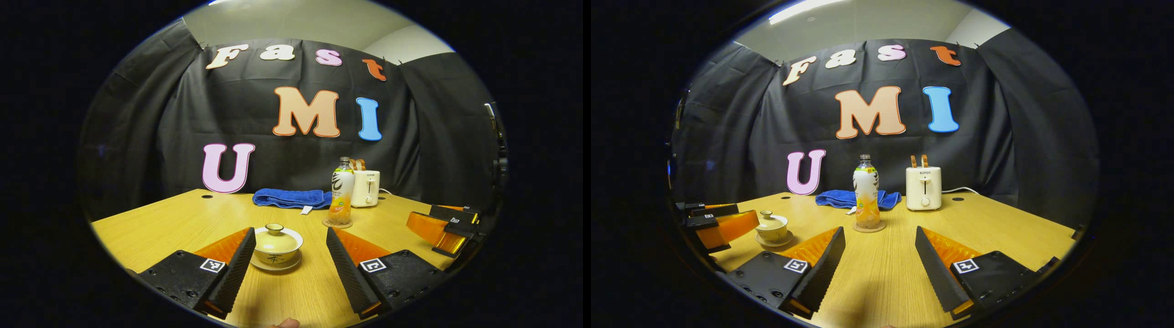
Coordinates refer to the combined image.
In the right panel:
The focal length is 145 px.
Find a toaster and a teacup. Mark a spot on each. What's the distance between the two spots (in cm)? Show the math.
Toaster: pixel (924, 188), depth ≈ 46.2 cm
Teacup: pixel (772, 225), depth ≈ 20.6 cm
Difference in the image plane ≈ 36.0 cm
Depth difference = 46.2 − 20.6 = 25.6 cm
Distance = √(difference in the image plane² + depth difference²) = √(36.0² + 25.6²) = 44.2 cm
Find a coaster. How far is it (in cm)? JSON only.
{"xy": [869, 227], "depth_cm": 35.3}
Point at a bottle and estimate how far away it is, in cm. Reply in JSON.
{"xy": [865, 193], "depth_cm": 34.4}
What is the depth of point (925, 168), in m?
0.46
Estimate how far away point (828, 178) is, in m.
0.79
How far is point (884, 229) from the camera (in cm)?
35.6
